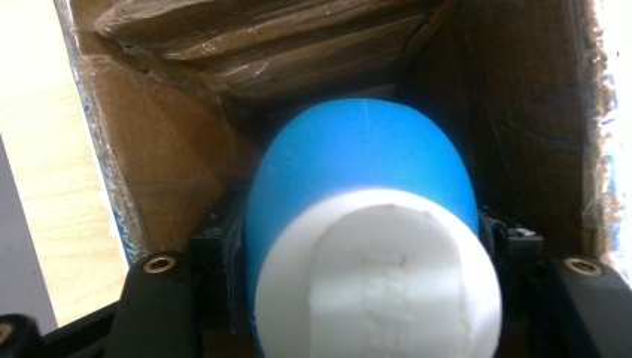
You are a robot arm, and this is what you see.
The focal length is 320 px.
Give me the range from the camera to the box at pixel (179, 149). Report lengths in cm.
about 9.8 cm
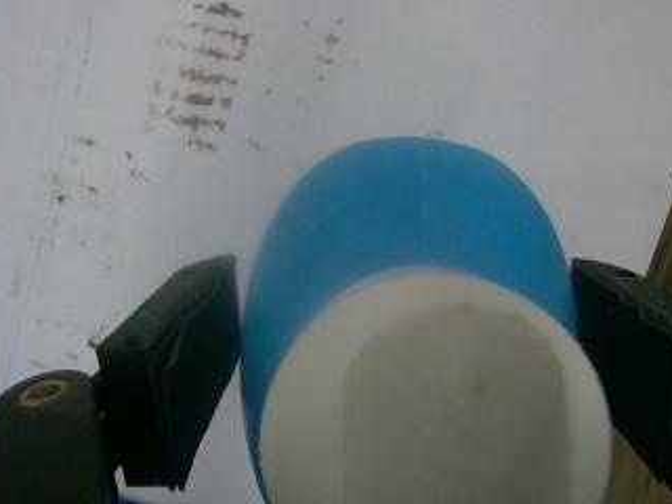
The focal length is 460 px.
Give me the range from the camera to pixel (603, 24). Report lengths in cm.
about 21.4 cm
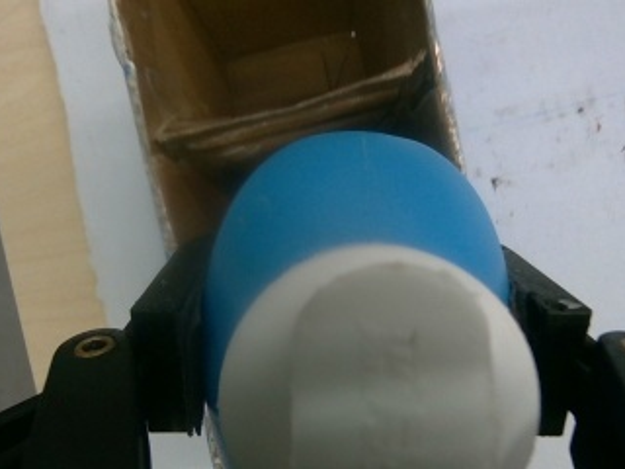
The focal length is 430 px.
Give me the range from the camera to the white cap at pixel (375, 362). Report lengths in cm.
about 5.7 cm
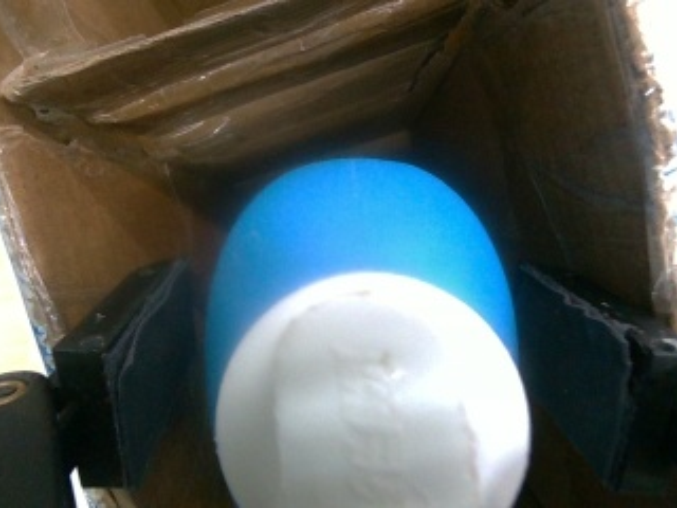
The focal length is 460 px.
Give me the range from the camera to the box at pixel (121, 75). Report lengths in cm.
about 8.6 cm
